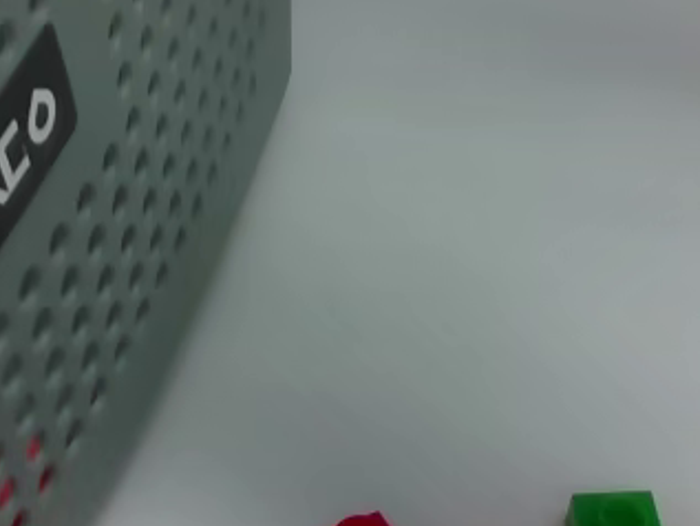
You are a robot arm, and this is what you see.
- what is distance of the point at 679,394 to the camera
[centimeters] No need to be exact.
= 29
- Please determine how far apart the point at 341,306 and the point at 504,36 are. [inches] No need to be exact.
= 4
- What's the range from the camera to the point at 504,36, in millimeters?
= 372
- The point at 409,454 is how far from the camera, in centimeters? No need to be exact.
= 28
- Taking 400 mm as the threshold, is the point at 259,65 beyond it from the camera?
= no
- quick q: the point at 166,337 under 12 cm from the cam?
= no
